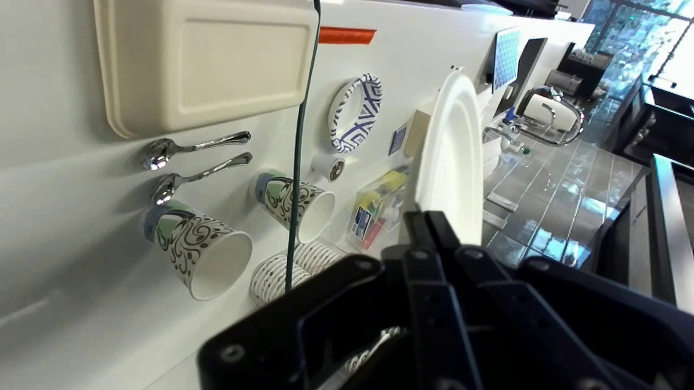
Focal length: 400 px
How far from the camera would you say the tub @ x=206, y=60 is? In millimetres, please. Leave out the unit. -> 343
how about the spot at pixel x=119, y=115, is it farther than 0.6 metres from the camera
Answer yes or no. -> No
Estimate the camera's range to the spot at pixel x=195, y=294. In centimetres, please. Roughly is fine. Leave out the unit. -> 42
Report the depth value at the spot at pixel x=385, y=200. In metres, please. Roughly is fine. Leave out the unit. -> 1.02
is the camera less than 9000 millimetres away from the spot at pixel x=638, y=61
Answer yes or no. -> Yes
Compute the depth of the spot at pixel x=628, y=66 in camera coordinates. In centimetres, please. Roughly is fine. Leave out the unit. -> 460
